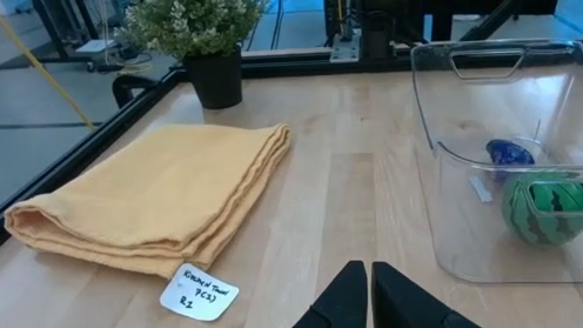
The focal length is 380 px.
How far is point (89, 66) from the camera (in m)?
3.515
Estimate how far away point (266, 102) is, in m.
0.581
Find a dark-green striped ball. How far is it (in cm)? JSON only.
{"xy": [556, 227], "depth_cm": 24.2}
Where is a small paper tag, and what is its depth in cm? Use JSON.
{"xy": [198, 295], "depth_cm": 28.6}
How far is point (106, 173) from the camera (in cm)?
39.3
